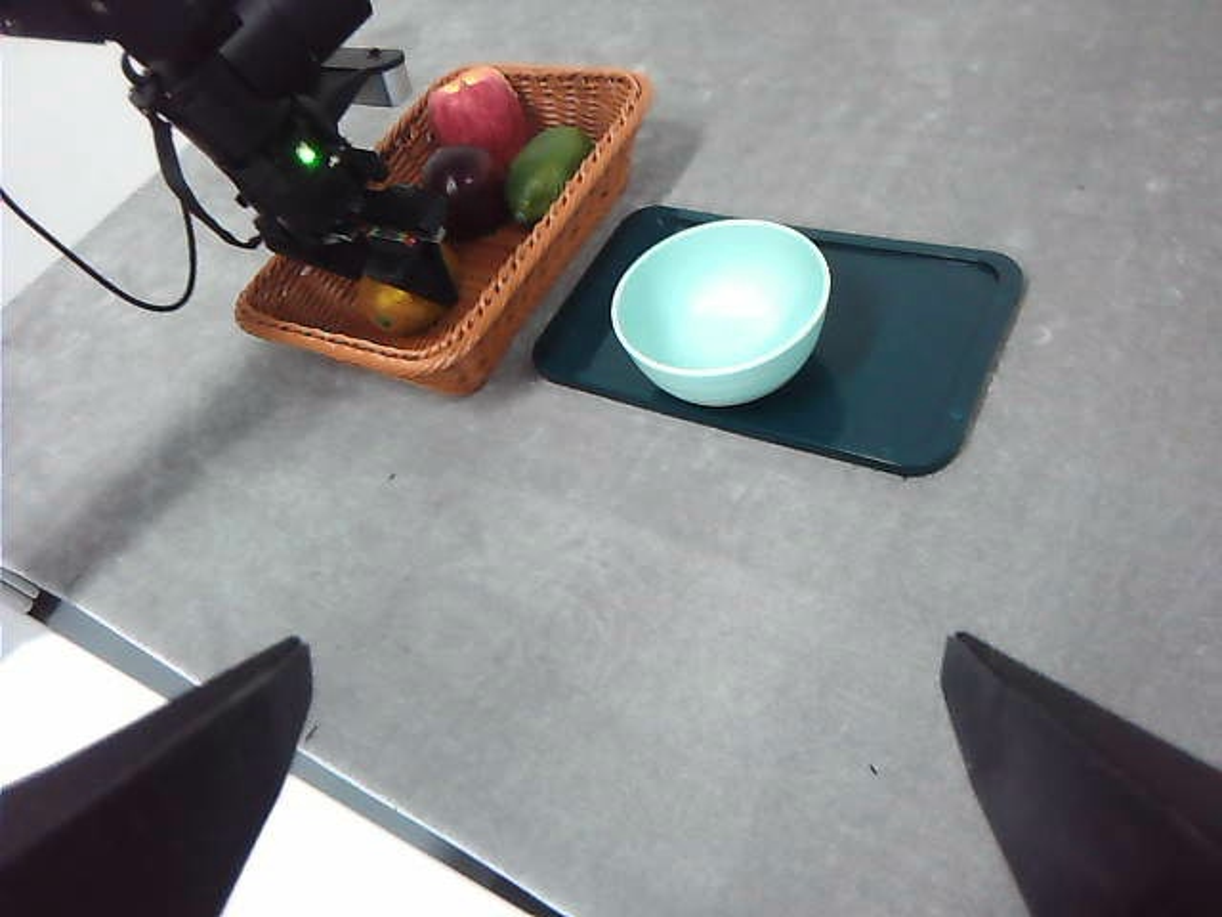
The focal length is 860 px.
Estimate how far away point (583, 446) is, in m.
0.508
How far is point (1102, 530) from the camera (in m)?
0.401
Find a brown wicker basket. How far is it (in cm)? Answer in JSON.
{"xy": [501, 287], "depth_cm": 51.6}
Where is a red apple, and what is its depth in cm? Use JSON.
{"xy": [480, 111], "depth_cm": 62.0}
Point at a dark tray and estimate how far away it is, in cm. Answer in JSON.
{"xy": [915, 365], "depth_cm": 48.0}
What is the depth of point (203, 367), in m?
0.638
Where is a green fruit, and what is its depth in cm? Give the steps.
Position in the image: (547, 172)
Opposite edges: (510, 215), (573, 126)
Size in the image = sqrt((573 - 510)^2 + (215 - 126)^2) = 109 px
True size: about 7.5 cm
Depth = focal length * true size / size in the image = 860 * 7.5 / 109 = 59.2 cm
